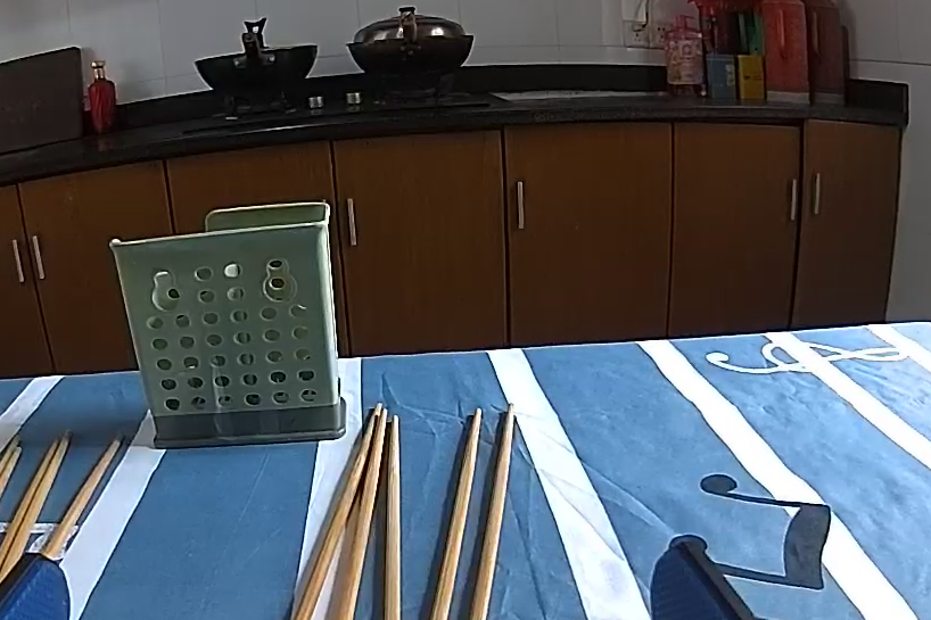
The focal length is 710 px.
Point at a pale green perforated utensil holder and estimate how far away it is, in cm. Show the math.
Pixel: (233, 325)
Opposite edges: (132, 333), (334, 319)
Apparent size = √((334 - 132)² + (333 - 319)²) = 202 px
Actual size ≈ 12.7 cm
Depth = focal length × actual size / apparent size = 710 × 12.7 / 202 = 44.6 cm
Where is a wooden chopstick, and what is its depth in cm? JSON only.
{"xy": [467, 464], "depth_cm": 40.2}
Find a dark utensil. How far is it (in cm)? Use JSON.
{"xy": [417, 42], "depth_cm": 155.5}
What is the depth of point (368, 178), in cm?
150.3
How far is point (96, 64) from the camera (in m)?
1.845
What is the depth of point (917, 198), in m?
1.405
